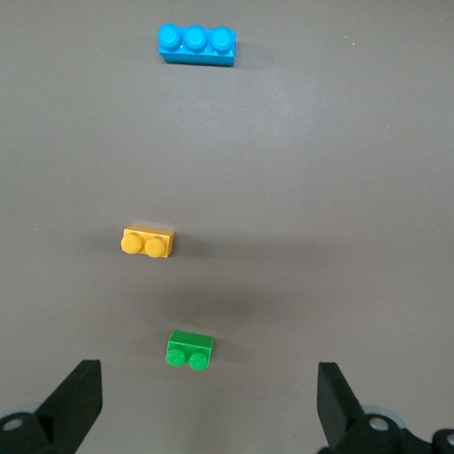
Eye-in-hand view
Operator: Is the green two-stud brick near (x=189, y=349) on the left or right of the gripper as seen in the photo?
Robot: Left.
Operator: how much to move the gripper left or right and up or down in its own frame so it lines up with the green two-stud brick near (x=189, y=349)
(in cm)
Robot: Left 5.5 centimetres and down 13.8 centimetres.
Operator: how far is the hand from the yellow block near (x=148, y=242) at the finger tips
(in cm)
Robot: Approx. 33.7 centimetres.
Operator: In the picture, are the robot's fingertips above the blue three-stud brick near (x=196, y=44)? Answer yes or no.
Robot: No.
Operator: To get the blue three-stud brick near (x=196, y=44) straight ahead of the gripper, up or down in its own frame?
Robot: Up.
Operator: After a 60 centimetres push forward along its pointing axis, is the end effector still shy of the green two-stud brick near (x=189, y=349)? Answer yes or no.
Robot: No.
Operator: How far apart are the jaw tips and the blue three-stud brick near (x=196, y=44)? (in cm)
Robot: Approx. 39.7 centimetres.
